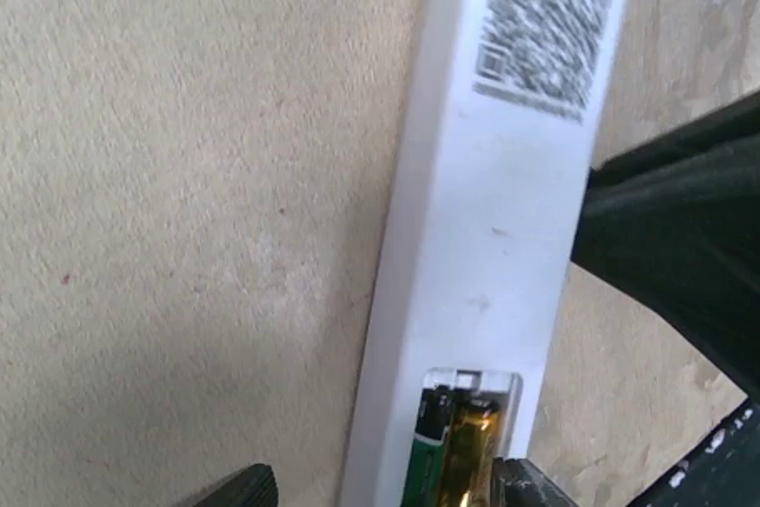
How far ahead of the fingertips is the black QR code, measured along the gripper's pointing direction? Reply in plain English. Depth-wise, along the approach, the black QR code lies in front of the fingers by 6.0 cm.
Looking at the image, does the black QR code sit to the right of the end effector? yes
